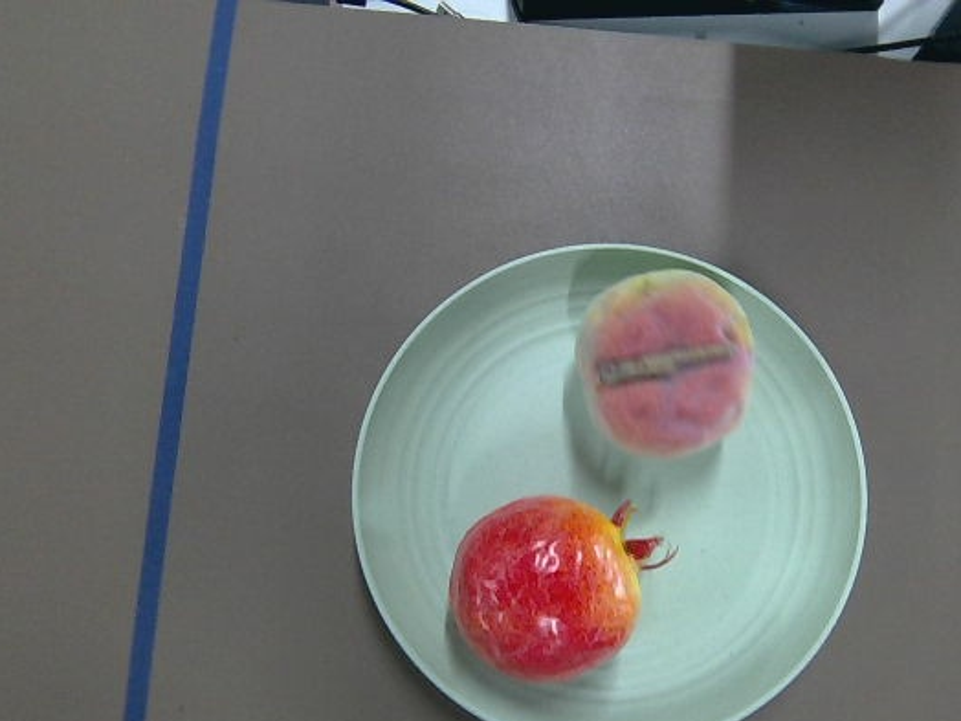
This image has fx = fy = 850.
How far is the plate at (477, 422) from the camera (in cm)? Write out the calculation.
Real size ≈ 23.3 cm
Opposite edges: (353, 499), (866, 499)
Apparent size = 866 − 353 = 513 px
Depth = focal length × real size ÷ apparent size = 850 × 23.3 ÷ 513 = 38.6 cm
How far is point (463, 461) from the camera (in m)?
0.403
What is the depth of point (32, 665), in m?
0.392
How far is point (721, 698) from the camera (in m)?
0.380
